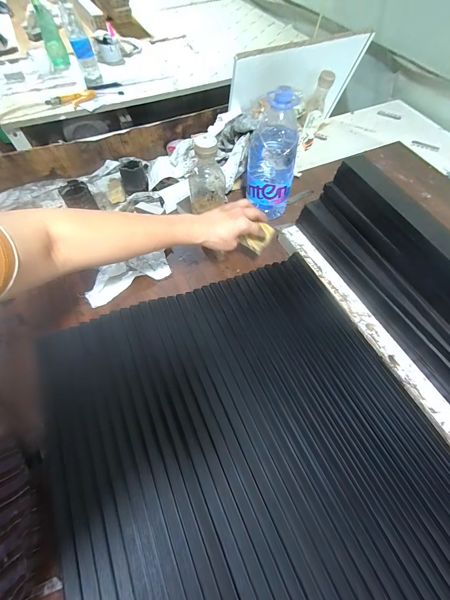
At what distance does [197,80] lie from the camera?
1027mm

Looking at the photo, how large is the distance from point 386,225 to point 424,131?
0.73m

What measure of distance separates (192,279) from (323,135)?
2.284 feet

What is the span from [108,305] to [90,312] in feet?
0.12

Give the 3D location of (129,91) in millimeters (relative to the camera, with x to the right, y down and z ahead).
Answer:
(-365, -795, 972)

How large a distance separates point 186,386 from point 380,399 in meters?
0.32

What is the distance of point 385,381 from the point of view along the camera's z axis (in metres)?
0.41

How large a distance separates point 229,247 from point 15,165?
2.071 ft

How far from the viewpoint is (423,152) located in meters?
0.76

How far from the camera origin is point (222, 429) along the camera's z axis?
39.5 cm

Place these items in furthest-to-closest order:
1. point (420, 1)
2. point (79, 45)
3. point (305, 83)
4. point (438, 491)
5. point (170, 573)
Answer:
point (79, 45) > point (420, 1) > point (305, 83) > point (438, 491) > point (170, 573)

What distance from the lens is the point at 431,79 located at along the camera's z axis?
832 mm

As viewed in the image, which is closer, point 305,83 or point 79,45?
point 305,83

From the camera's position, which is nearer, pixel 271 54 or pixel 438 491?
pixel 438 491

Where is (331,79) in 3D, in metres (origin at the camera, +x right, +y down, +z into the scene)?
(0.264, -0.543, 0.622)

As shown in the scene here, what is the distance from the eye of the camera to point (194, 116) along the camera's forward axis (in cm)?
70.8

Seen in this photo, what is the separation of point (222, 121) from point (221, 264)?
434 millimetres

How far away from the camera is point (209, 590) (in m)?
0.28

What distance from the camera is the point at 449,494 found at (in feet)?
1.08

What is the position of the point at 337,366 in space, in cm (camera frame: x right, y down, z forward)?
(19.1, 11.3, 41.5)

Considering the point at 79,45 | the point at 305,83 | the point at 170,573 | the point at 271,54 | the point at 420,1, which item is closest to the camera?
the point at 170,573

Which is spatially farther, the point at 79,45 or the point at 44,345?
the point at 79,45

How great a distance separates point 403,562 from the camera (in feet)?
0.99
